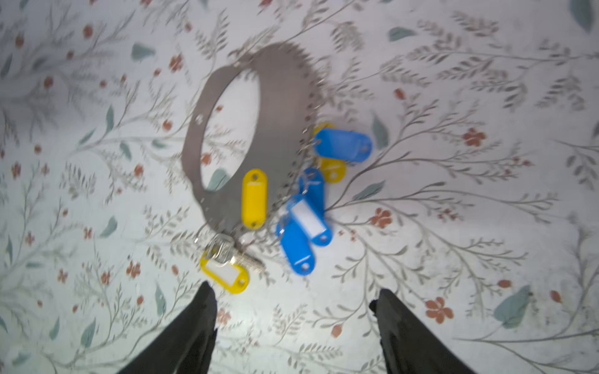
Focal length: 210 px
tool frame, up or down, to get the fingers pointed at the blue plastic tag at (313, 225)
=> To aim directly at the blue plastic tag at (313, 225), the end effector must shift, in its own frame, down.
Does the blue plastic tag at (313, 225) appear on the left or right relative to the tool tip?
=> Compared with the jaws, the blue plastic tag at (313, 225) is off to the right.
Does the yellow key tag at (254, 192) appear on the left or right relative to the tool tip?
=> Compared with the jaws, the yellow key tag at (254, 192) is off to the left.
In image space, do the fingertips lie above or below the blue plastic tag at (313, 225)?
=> In the frame, the fingertips are below the blue plastic tag at (313, 225).
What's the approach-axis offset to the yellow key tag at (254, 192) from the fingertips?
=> Depth-wise, along the approach, the yellow key tag at (254, 192) lies in front of the fingers by 10.0 centimetres.
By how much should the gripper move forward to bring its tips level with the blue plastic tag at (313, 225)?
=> Only counting the approach direction, the blue plastic tag at (313, 225) is forward of the fingertip plane by 7.8 centimetres.
